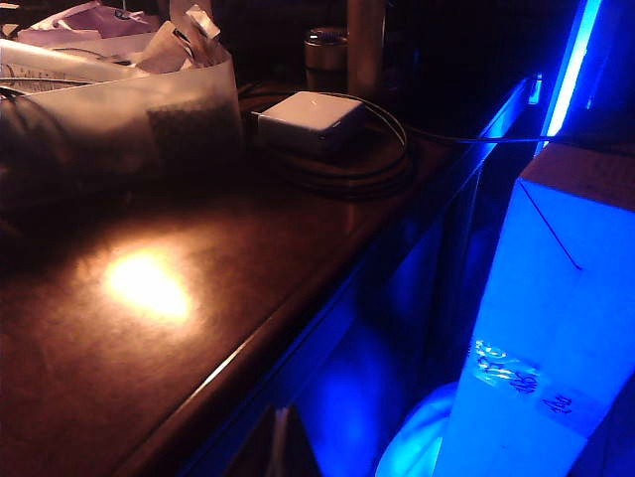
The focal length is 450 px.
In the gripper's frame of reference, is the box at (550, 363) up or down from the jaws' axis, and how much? down: 19.0 cm
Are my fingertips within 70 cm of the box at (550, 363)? yes
